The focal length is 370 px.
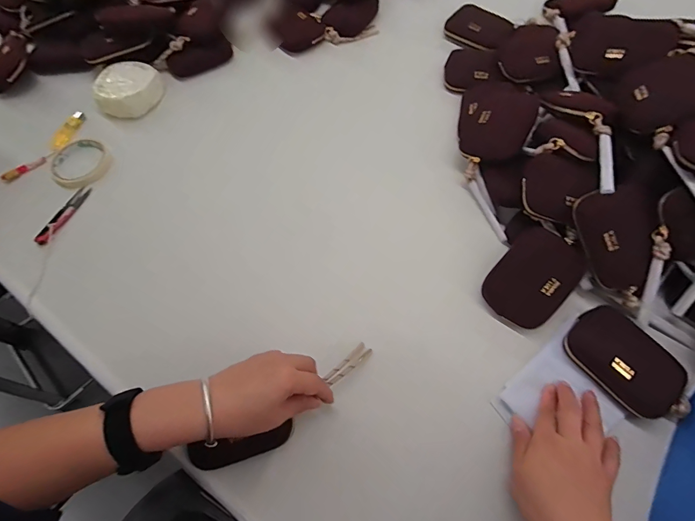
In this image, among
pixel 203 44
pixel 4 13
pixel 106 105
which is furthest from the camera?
pixel 4 13

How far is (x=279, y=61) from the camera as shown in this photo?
2.243 ft

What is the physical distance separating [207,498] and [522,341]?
401mm

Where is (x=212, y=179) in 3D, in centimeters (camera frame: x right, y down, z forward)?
(-22.8, -13.7, 62.5)

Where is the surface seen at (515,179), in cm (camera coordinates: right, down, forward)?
(23.0, -11.2, 50.8)

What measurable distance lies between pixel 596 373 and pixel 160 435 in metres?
0.440

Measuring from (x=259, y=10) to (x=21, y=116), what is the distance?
1.621 feet

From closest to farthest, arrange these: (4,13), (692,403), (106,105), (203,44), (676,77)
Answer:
(692,403) < (676,77) < (106,105) < (203,44) < (4,13)

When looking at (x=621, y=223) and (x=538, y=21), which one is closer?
(x=621, y=223)

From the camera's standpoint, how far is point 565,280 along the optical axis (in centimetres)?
43.2

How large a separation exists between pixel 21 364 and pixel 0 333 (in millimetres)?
129

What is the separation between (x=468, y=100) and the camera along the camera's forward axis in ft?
1.959

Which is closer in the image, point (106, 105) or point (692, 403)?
point (692, 403)

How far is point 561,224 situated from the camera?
1.538 ft

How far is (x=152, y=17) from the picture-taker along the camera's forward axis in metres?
0.668

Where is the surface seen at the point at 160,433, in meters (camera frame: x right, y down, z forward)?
(-0.153, 0.142, 0.304)

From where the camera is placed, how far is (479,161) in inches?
20.68

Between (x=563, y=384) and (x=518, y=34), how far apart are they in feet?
1.948

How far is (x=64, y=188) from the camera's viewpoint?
56.7 centimetres

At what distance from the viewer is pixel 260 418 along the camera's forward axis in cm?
33.9

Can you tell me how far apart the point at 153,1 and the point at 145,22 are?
6.9 centimetres

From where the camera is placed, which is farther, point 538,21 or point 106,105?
point 538,21

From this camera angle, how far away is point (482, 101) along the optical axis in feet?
1.874
